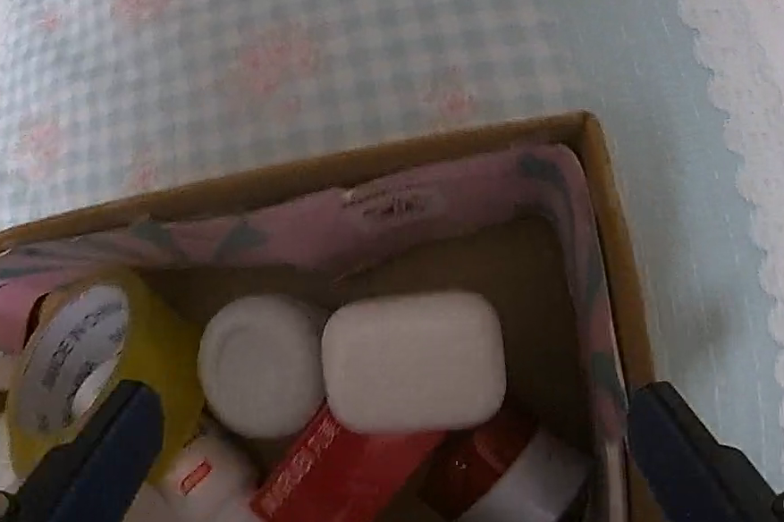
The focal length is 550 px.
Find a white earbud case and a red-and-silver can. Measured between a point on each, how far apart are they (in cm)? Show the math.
White earbud case: at (414, 355), depth: about 16.6 cm
Red-and-silver can: at (508, 480), depth: about 16.0 cm
Difference across the image: about 5.2 cm
Depth difference = 16.6 - 16.0 = 0.6 cm
Distance = sqrt(difference across the image^2 + depth difference^2) = sqrt(5.2^2 + 0.6^2) = 5.2 cm
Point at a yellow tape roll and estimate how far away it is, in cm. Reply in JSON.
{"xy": [88, 355], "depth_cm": 21.6}
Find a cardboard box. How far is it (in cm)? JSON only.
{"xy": [614, 248], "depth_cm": 12.1}
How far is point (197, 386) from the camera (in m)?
0.20
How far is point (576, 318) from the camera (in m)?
0.20
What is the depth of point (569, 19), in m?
0.23
